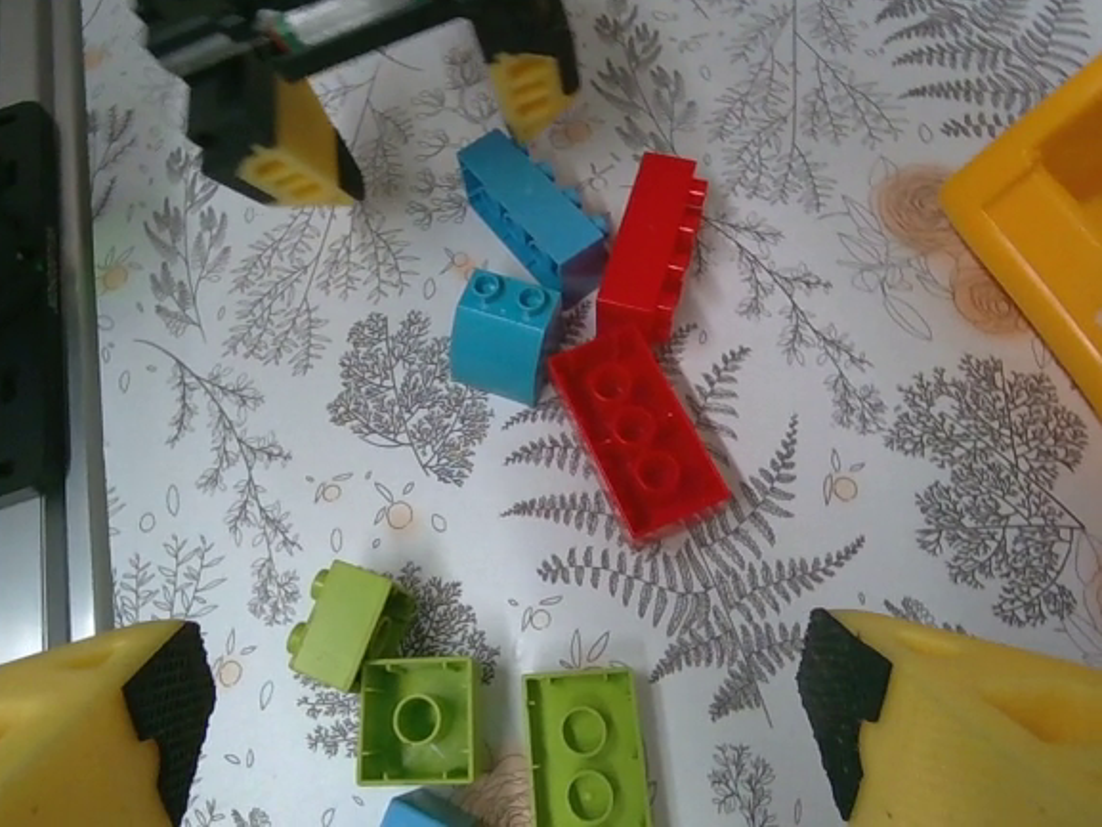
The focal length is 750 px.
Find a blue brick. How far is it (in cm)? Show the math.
Location: (505, 321)
Opposite edges: (486, 390), (521, 280)
Size in the image = √((521 − 486)² + (390 − 280)²) = 115 px
True size ≈ 4.0 cm
Distance from the camera = focal length × true size / size in the image = 750 × 4.0 / 115 = 26.1 cm
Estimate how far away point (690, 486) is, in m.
0.22
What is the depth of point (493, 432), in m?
0.26
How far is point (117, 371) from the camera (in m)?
0.29
